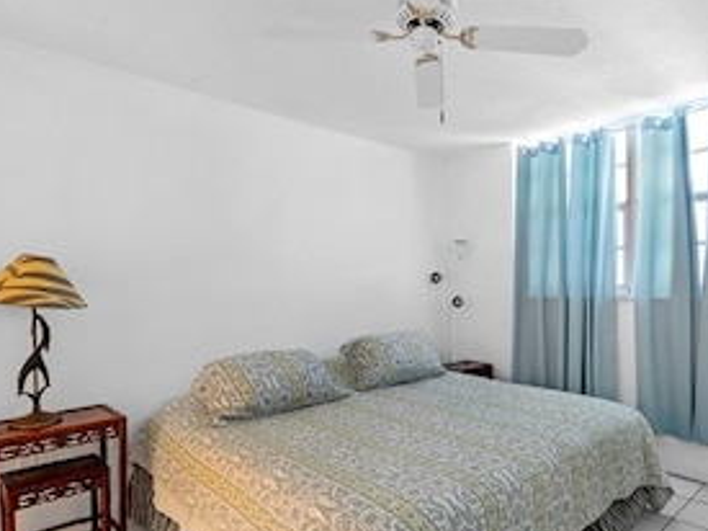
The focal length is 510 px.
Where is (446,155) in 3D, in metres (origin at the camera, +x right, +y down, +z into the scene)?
(0.90, -0.94, 4.48)

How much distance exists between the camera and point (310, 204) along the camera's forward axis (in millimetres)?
3777

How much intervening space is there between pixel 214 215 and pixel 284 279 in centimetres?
61

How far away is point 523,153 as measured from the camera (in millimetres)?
3834

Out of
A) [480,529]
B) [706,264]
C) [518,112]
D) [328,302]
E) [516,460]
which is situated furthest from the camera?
[328,302]

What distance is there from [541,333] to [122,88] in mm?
3051

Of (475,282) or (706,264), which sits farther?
(475,282)

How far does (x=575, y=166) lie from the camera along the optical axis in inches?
136

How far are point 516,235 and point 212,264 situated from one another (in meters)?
2.21

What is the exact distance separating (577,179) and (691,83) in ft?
3.11

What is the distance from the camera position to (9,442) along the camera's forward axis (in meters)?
2.33

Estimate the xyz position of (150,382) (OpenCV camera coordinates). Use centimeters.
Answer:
(-106, 68, 308)

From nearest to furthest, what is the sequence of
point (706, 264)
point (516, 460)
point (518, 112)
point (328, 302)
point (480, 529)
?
point (480, 529) → point (516, 460) → point (706, 264) → point (518, 112) → point (328, 302)

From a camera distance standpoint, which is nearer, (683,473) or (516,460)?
(516,460)

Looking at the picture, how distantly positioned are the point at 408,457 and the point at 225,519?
72 cm

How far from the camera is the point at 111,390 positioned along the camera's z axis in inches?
117

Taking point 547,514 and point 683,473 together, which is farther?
point 683,473

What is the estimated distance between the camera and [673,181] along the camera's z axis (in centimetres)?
286

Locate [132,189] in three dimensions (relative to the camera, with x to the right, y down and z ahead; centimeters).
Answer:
(-113, -39, 310)

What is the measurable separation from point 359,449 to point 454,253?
259 cm

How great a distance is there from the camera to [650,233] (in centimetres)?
298

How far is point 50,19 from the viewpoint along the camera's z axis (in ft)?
8.31

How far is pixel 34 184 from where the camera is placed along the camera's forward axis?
284 centimetres
